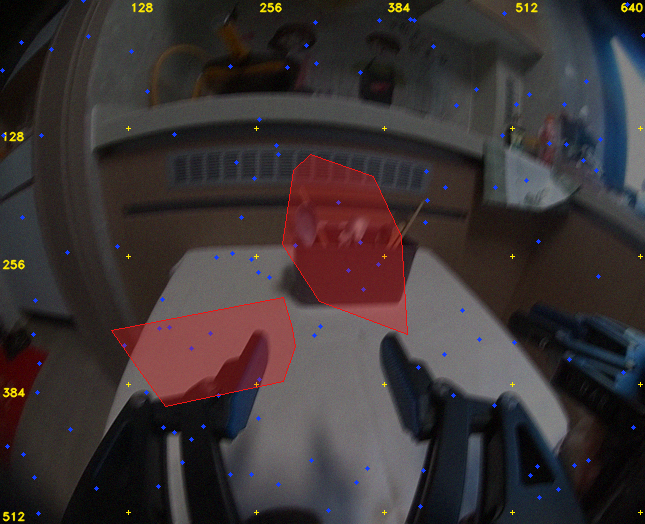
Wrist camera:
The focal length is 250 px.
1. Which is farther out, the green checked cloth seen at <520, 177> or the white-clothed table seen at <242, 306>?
The green checked cloth
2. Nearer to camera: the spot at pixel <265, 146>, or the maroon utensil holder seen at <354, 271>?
The maroon utensil holder seen at <354, 271>
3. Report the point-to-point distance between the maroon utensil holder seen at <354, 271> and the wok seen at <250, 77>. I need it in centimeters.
57.2 centimeters
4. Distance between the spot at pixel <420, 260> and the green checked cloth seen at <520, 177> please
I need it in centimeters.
41.7 centimeters
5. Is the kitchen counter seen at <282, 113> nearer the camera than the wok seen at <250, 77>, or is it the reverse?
The kitchen counter
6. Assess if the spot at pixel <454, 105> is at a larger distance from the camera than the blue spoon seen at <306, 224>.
Yep
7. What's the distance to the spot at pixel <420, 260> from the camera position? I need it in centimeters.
55.4 centimeters
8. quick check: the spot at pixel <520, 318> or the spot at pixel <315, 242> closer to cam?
The spot at pixel <520, 318>
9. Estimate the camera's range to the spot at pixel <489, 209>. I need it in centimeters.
58.7 centimeters
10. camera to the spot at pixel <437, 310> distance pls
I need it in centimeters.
39.3 centimeters
